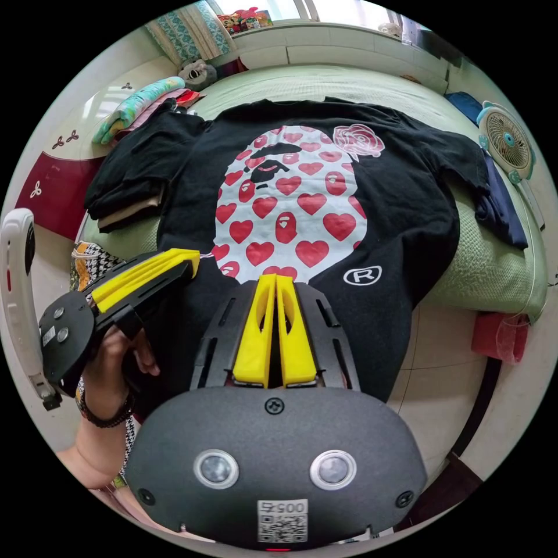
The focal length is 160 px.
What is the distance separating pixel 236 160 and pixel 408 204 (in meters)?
0.362

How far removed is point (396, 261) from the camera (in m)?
0.164

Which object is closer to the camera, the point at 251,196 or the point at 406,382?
the point at 251,196

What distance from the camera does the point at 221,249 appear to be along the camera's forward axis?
281mm

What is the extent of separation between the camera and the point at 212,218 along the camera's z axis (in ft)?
0.950

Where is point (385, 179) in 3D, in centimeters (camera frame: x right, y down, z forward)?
(18.1, -18.0, 21.4)

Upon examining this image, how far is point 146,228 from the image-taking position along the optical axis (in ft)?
1.098

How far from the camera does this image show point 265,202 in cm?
25.8

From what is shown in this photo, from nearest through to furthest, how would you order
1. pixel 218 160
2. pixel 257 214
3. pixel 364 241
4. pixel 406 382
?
pixel 364 241 < pixel 257 214 < pixel 218 160 < pixel 406 382

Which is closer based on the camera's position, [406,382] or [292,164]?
[292,164]

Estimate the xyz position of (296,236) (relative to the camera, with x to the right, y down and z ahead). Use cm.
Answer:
(2.2, -7.2, 24.1)

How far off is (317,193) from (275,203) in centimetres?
7.2

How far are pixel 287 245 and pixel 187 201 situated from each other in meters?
0.269

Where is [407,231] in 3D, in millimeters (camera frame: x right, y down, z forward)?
(174, -72, 178)

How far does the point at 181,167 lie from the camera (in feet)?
1.006

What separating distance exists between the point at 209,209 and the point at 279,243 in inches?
6.87

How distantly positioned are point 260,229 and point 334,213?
12.1cm

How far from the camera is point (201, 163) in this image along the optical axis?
315mm

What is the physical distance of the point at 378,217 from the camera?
0.686ft

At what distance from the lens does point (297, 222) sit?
0.790 ft

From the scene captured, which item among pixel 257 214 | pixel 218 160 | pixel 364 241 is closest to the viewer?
pixel 364 241

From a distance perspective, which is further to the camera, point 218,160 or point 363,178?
point 218,160

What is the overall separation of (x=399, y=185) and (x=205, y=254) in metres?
0.372
